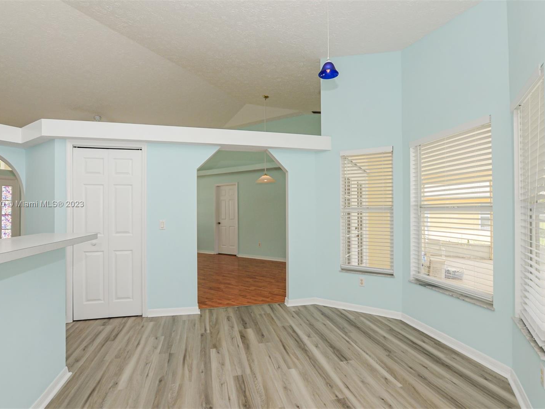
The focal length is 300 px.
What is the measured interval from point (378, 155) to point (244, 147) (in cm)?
185

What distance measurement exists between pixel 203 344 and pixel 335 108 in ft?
11.5

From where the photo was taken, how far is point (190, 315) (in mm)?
3980

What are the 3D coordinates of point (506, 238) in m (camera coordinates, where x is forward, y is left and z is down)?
(2.61, -2.01, 0.29)

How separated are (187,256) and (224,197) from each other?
5.45 m

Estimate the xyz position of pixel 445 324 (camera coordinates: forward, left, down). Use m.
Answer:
(3.14, -1.79, 1.25)

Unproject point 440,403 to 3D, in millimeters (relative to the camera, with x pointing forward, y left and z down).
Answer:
(2141, -1184, 1407)

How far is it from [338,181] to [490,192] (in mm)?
1877

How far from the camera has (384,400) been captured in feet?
7.14

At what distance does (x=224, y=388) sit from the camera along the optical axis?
231 centimetres

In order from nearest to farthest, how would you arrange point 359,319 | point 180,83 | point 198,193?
point 359,319, point 180,83, point 198,193

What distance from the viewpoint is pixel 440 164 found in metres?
3.31

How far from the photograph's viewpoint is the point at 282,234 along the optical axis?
26.4ft

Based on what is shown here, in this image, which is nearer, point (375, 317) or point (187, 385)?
point (187, 385)

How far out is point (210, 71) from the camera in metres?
5.13

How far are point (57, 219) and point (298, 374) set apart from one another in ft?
10.9

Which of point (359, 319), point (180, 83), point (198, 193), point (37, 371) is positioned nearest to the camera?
point (37, 371)

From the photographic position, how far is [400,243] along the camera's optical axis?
389 centimetres

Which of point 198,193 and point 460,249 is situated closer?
point 460,249

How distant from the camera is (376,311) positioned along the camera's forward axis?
3.99 m

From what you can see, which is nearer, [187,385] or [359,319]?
[187,385]

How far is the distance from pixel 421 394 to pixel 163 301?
310cm

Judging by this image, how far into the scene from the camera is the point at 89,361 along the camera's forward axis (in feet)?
8.87
